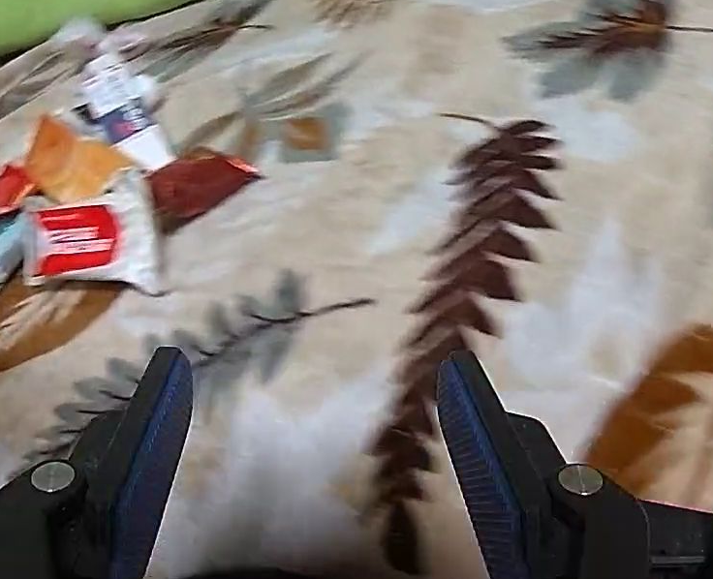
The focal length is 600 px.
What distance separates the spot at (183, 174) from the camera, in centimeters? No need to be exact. 34 cm, roughly.
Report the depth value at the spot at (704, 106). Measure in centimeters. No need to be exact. The spot at (704, 106) sits about 28 cm away.
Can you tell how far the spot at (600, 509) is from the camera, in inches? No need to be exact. Maybe 3 in.
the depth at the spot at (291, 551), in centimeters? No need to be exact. I'd estimate 22 cm.
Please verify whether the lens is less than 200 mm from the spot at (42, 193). No
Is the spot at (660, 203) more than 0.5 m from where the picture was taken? No
